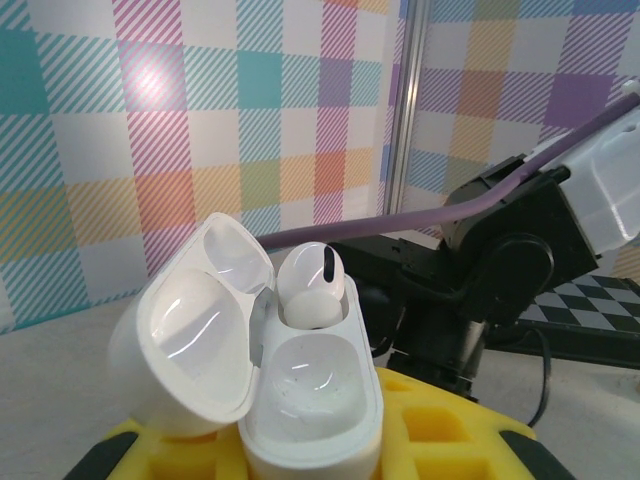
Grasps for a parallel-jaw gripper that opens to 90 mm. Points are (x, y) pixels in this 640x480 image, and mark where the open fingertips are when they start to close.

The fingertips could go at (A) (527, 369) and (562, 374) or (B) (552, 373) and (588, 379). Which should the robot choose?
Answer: A

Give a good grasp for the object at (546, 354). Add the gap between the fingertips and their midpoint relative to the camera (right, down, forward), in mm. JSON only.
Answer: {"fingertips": [[529, 370], [561, 373]], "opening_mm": 33, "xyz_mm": [246, 140, 415]}

